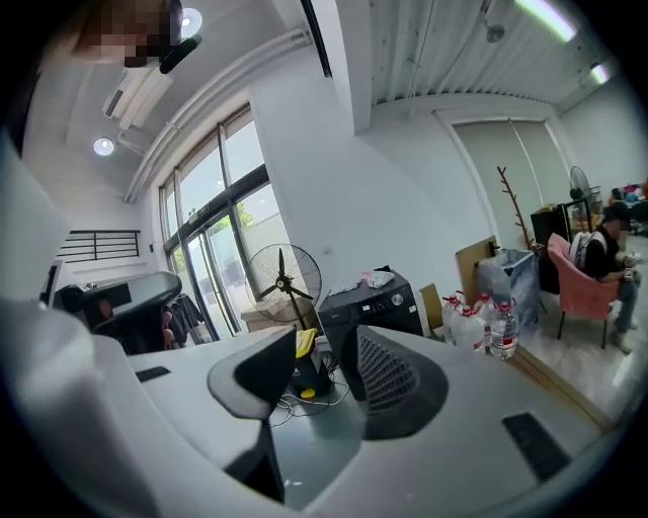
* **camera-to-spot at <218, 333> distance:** 3.52 m
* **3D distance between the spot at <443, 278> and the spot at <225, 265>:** 4.31 m
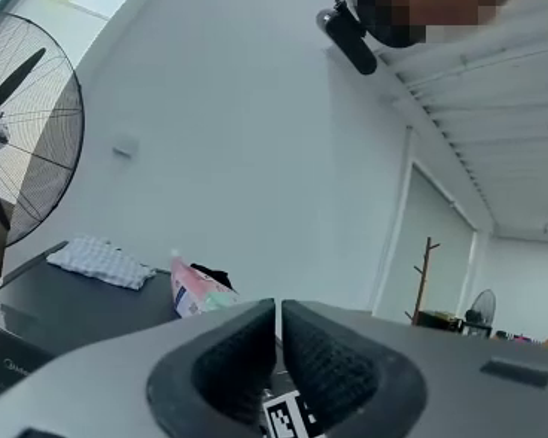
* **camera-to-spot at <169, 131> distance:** 1.19 m
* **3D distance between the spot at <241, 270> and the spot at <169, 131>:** 1.02 m
